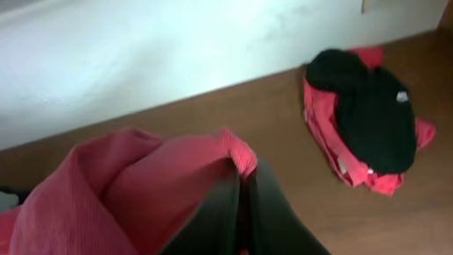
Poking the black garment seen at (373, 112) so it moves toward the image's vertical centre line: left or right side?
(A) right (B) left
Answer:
A
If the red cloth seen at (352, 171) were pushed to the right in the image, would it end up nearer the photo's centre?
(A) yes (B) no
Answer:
B
